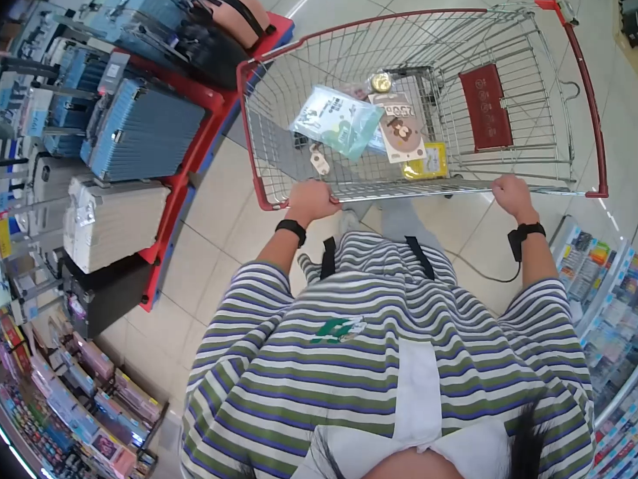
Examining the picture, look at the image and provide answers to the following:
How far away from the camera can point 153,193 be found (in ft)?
3.587

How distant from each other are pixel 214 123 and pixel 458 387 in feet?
4.536

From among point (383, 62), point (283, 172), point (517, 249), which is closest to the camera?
point (517, 249)

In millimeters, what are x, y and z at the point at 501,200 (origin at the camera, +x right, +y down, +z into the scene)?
(389, -83, 468)

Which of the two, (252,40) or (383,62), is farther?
(252,40)

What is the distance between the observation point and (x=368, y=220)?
142.3cm

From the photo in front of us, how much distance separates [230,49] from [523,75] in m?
1.152

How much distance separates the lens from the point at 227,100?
3.748ft

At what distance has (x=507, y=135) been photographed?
0.584 m

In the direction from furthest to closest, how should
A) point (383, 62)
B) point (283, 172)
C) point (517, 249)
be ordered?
point (283, 172), point (383, 62), point (517, 249)

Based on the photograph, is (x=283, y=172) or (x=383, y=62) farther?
(x=283, y=172)

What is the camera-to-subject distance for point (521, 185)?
456 mm

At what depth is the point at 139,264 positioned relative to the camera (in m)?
1.469

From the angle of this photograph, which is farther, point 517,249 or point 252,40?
point 252,40

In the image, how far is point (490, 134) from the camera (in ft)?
2.101

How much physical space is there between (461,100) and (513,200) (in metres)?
0.465

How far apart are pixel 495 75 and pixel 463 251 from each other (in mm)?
1078

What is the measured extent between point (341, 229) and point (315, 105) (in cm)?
70.9

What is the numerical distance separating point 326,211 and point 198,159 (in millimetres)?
1030

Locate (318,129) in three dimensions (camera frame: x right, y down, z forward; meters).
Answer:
(-0.008, -0.361, 0.823)

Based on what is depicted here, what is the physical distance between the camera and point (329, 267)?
0.596 metres

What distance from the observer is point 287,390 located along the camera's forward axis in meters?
0.208

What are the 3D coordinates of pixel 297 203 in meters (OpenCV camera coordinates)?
(-0.046, -0.076, 0.553)
